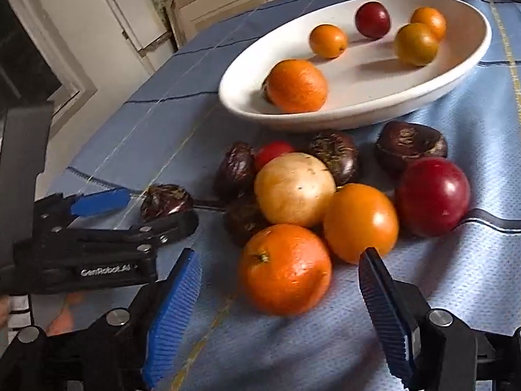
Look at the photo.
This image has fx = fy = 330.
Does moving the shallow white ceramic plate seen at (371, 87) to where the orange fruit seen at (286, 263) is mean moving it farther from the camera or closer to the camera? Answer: Closer
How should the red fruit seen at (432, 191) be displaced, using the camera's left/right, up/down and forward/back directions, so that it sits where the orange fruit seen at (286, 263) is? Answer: Left: 6.6 centimeters, then down: 3.1 centimeters, then forward: 0.1 centimeters
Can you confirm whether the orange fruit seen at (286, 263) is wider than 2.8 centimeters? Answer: Yes
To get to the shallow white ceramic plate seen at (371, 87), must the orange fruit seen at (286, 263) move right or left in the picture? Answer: Right
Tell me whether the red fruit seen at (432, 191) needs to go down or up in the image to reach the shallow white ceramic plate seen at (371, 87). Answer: Up
